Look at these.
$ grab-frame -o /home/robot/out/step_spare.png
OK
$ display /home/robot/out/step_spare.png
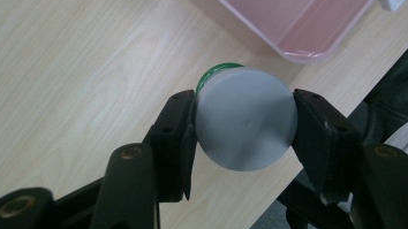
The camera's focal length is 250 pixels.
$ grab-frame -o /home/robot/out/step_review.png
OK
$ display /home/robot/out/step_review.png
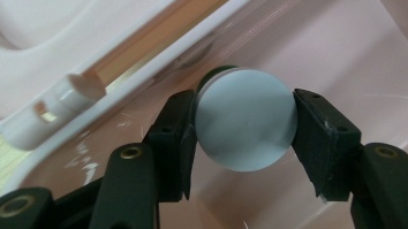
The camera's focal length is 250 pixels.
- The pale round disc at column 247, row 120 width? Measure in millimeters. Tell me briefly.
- roughly 39 millimetres
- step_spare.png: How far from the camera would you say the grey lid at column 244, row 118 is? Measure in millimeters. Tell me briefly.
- Maybe 94 millimetres.
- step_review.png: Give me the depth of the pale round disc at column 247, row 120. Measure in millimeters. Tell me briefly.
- About 93 millimetres.
